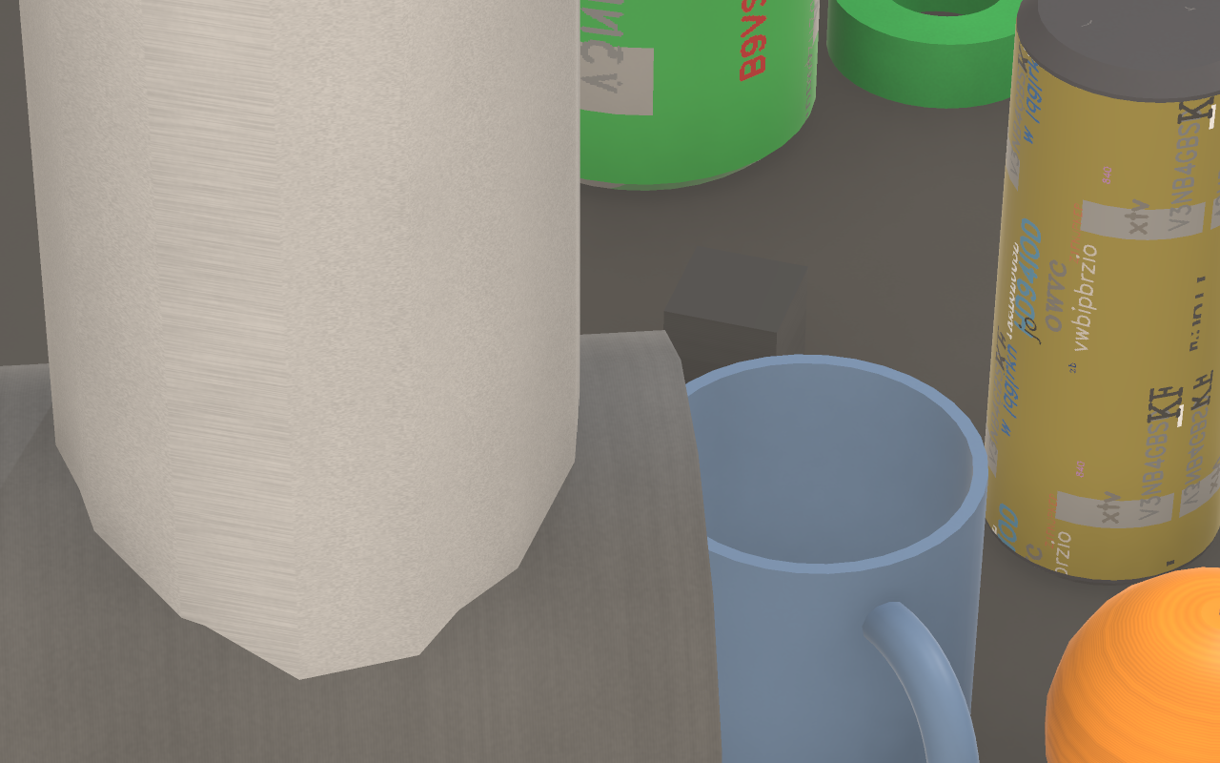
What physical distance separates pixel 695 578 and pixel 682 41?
0.462m

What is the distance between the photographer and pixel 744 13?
3.507 ft

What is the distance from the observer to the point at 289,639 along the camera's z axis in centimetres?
60.7

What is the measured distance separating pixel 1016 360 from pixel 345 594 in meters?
0.373

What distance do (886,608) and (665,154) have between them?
23.9 cm

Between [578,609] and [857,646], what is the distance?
0.270 meters

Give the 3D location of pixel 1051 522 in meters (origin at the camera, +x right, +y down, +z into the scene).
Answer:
(0.095, 0.030, 0.970)

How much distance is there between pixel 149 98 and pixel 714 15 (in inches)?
20.11

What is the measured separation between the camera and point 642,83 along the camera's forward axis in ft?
3.518

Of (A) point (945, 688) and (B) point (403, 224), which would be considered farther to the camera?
(A) point (945, 688)

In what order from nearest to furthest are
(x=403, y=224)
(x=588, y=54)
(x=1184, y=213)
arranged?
1. (x=403, y=224)
2. (x=1184, y=213)
3. (x=588, y=54)

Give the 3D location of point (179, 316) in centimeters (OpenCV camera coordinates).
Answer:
(-5.6, -0.8, 58.1)

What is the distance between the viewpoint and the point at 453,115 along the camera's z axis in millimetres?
568

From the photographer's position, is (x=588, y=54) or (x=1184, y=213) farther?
(x=588, y=54)

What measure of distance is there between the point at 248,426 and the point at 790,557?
0.373m

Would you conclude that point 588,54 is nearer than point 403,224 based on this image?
No

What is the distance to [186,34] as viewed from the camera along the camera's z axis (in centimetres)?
55.6

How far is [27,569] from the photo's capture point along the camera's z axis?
0.612 m

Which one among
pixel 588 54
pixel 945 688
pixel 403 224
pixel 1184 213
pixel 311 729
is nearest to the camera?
pixel 403 224

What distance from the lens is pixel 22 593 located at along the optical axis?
61.1 centimetres

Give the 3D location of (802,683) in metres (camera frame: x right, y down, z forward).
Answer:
(0.038, 0.059, 0.883)

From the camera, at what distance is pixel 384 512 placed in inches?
23.52

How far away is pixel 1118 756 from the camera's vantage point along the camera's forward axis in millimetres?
873
